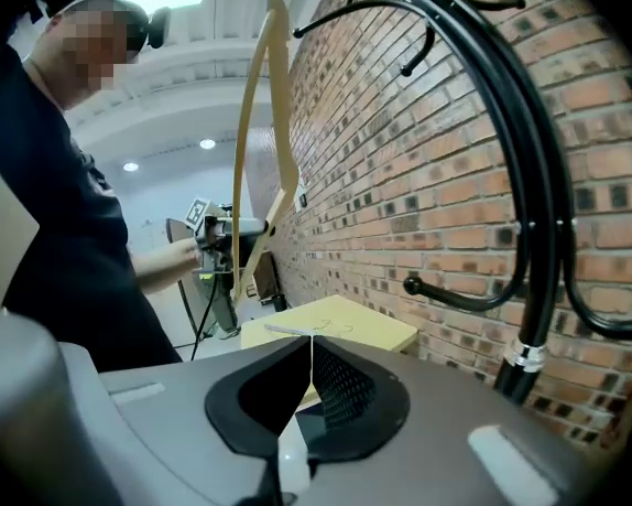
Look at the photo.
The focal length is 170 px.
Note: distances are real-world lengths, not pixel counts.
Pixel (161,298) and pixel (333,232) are 248 cm apart.
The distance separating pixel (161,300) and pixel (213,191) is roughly 447 cm.
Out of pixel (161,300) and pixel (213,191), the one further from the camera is pixel (213,191).
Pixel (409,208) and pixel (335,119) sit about 58 cm from each other.
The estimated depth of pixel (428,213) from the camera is 42 cm.
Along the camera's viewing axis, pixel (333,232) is 96 cm out.
